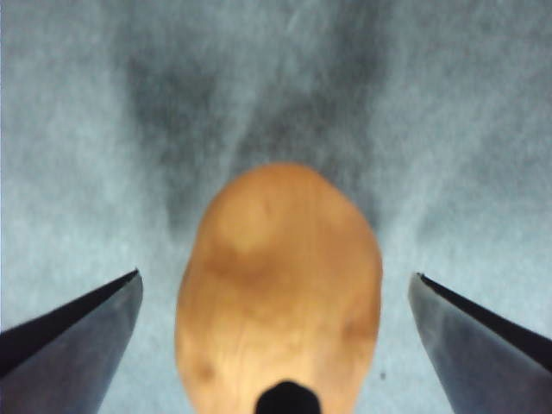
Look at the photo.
[INFO] the point at (203,24) vs the potato at (279,289) farther: point at (203,24)
[INFO] the point at (524,178) vs the point at (246,223) farther: point at (524,178)
[INFO] the point at (120,256) vs the point at (373,316) farther: point at (120,256)
[INFO] the point at (353,210) vs the point at (365,99) farther: point at (365,99)
[INFO] the potato at (279,289) to the point at (353,210) straight line (inches): 1
[INFO] point-to-point distance the point at (203,24)–the point at (524,178) (inches): 5
